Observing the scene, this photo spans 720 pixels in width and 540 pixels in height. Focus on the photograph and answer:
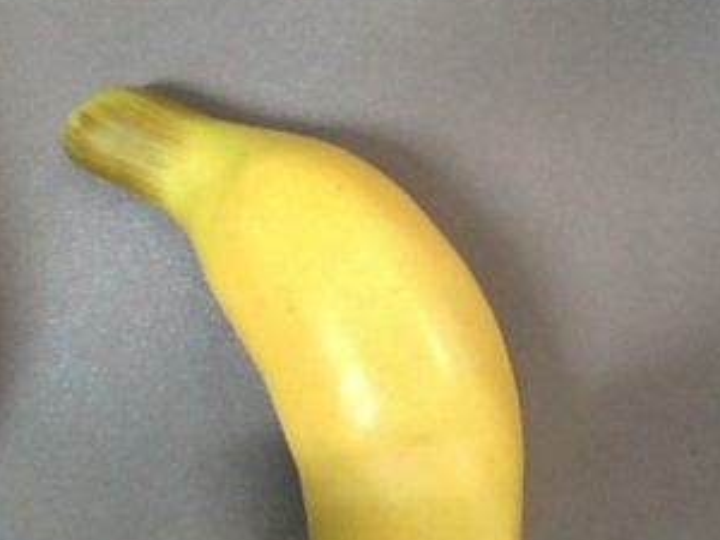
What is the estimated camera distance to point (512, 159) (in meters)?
0.169

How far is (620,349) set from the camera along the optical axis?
0.169m

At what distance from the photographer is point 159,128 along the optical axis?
16.4 centimetres

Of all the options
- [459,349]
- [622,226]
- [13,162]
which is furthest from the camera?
[13,162]

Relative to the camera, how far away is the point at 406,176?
17.3 centimetres

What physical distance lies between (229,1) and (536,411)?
0.311 feet

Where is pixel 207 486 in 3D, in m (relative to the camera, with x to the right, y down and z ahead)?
(-0.029, 0.043, 0.190)

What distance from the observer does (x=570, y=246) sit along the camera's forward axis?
16.9 cm

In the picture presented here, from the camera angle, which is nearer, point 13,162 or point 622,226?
point 622,226

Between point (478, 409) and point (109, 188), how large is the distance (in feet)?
0.280

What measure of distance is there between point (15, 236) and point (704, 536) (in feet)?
0.474

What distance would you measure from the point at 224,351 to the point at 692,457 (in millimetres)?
92

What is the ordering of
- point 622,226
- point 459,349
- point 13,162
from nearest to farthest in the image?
1. point 459,349
2. point 622,226
3. point 13,162

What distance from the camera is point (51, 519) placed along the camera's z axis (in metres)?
0.197

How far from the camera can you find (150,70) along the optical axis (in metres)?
0.180

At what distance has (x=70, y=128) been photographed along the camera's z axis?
17.1 cm

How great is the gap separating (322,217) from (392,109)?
0.111 ft

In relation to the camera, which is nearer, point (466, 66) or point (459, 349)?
point (459, 349)

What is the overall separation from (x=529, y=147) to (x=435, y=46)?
0.025 metres

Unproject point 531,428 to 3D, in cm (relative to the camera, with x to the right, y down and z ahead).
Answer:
(3.3, 3.0, 17.5)

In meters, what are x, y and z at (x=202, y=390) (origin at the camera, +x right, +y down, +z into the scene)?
(-0.030, 0.023, 0.187)

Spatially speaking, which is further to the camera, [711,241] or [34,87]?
[34,87]

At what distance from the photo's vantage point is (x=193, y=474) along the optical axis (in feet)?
0.623
